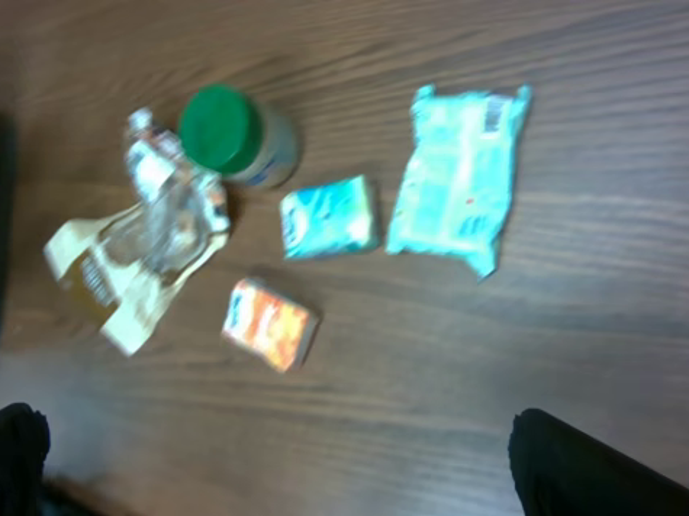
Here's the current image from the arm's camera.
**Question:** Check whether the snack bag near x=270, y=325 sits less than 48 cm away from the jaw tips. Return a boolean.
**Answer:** true

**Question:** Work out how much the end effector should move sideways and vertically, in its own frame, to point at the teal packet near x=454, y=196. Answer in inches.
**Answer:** 4.5 in right, 0.9 in down

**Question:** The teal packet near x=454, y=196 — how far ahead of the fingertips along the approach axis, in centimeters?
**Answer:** approximately 24.1 cm

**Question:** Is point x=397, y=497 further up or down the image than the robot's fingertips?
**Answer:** down

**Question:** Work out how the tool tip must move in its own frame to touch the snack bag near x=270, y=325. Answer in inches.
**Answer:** 0.6 in left, 5.4 in down, 10.1 in forward

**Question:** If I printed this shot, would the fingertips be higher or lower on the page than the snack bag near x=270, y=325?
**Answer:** lower

